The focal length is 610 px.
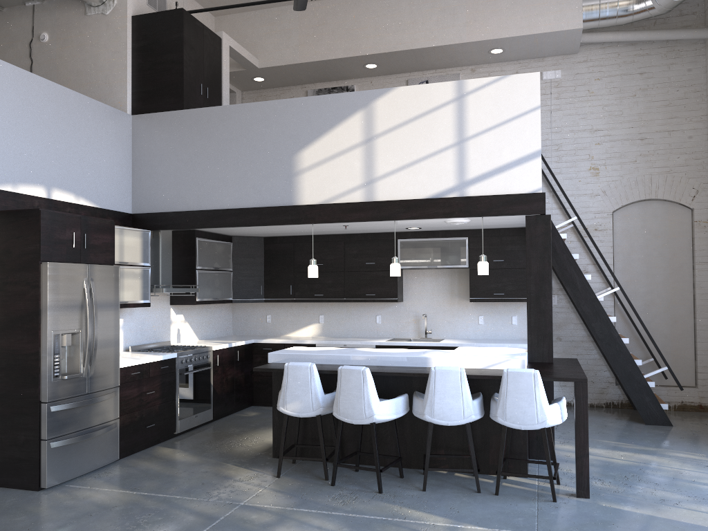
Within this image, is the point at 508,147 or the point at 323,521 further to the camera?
the point at 508,147

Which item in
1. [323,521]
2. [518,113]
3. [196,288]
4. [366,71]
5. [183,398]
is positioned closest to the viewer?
[323,521]

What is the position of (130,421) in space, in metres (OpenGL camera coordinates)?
(-2.08, -1.36, -5.70)

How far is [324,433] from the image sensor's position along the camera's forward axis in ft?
17.9

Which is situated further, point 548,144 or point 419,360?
point 548,144

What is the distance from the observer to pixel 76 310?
16.5ft

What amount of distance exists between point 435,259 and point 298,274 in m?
1.89

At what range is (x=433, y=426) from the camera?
5190 millimetres

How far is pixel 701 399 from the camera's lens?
7536 mm

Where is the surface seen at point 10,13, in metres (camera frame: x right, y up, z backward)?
(-4.11, 3.12, -7.32)

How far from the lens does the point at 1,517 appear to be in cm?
418

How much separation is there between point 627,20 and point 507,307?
3.77 m

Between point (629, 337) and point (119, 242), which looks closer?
point (119, 242)

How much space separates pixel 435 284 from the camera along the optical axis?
8.13 meters

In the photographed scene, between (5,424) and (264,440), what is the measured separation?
93.8 inches

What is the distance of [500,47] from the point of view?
7810 mm

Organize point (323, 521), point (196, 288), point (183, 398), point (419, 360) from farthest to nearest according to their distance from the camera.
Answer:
point (196, 288) > point (183, 398) > point (419, 360) > point (323, 521)

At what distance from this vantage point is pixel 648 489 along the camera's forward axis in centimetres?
464

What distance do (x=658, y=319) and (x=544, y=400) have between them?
4150 millimetres

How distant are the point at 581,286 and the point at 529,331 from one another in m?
1.90

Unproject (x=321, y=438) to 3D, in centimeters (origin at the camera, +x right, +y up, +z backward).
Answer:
(-27, -133, -496)

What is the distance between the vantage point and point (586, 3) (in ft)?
24.3

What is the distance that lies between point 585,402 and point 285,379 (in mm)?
2321
